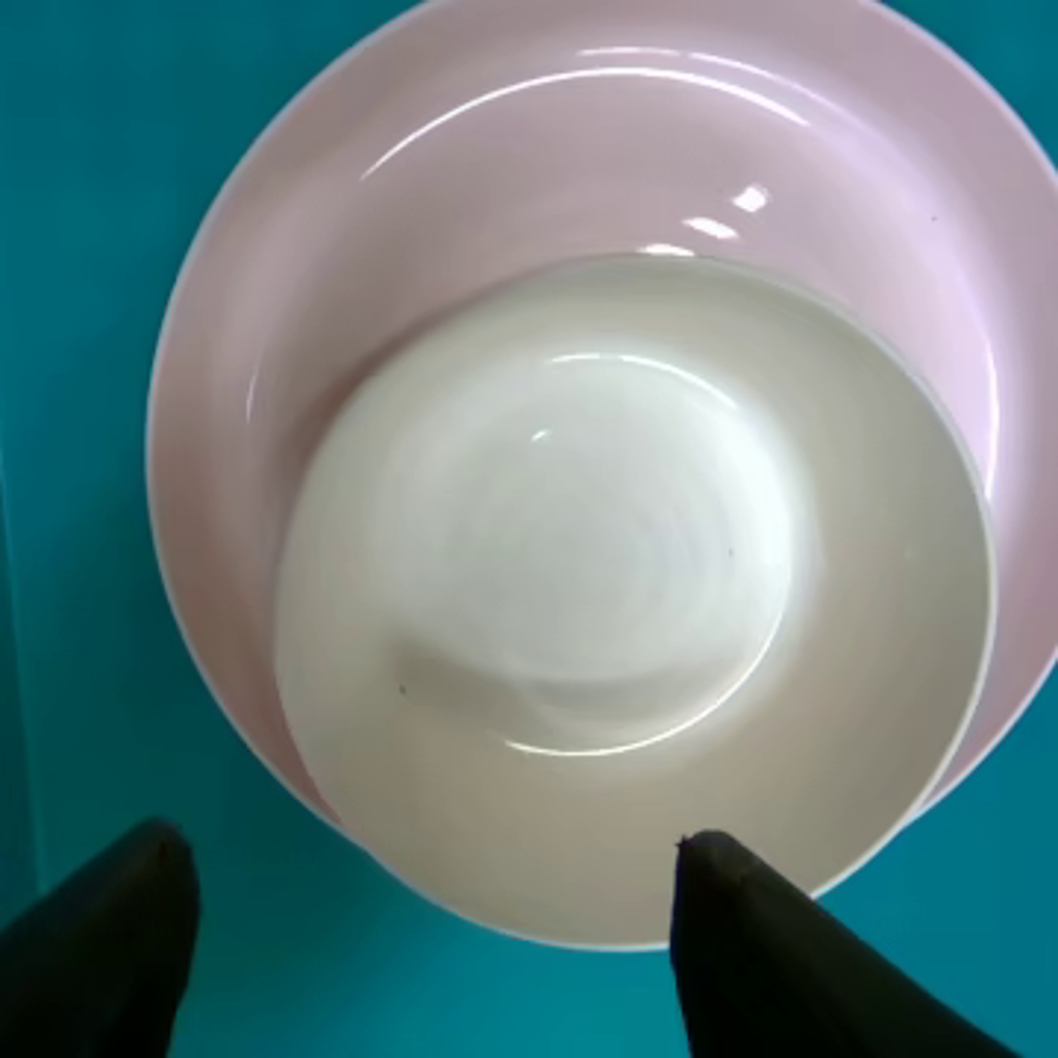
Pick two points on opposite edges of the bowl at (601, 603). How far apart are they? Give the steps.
Physical span ≈ 14.2 cm
Opposite edges: (228, 707), (983, 505)
Span in pixels = √((983 - 228)² + (707 - 505)²) = 782 px
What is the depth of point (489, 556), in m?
0.20
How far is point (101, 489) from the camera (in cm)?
20.6
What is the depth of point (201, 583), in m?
0.19
